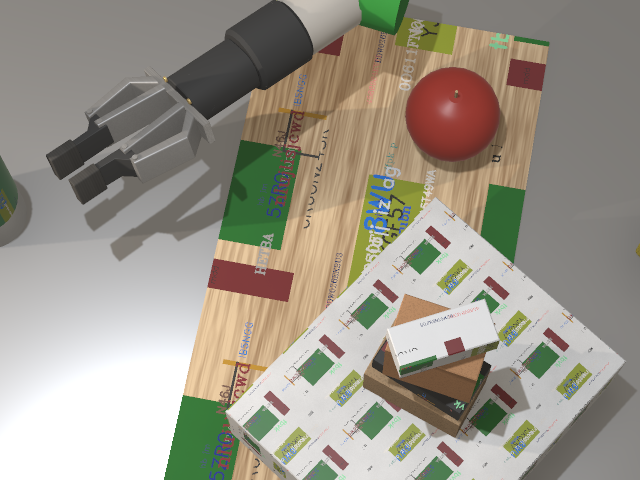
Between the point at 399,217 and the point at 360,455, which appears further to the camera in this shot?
the point at 399,217

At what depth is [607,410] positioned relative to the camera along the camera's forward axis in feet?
4.189

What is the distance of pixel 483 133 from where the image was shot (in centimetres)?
129.4

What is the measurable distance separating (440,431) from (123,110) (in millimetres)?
341

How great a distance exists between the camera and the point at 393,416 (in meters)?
1.196

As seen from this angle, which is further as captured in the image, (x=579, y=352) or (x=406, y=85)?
(x=406, y=85)

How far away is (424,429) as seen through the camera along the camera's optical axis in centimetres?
119.2

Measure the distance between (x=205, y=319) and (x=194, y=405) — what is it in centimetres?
7.2

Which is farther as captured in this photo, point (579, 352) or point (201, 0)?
point (201, 0)

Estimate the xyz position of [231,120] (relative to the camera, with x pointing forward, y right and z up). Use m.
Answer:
(1.361, -0.076, 0.102)

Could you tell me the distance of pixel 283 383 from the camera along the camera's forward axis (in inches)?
47.43

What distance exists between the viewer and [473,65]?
4.508ft

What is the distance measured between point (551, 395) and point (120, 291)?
1.198ft

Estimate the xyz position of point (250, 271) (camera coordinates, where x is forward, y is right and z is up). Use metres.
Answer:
(1.316, -0.057, -0.026)

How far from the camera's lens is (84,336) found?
51.21 inches

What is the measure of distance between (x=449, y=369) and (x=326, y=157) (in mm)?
329

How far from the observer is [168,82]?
4.013 ft
